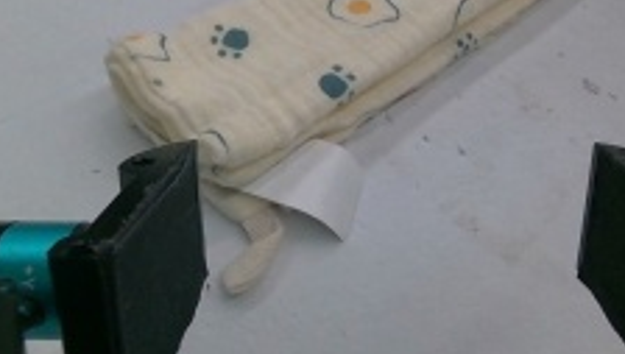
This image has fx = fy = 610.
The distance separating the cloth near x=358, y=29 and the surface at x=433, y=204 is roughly 0.073 metres.
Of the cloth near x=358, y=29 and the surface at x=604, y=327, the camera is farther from the cloth near x=358, y=29.
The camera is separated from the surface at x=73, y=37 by 0.248 metres.
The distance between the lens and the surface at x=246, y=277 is 0.183 metres.
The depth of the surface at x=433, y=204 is 0.210 metres.
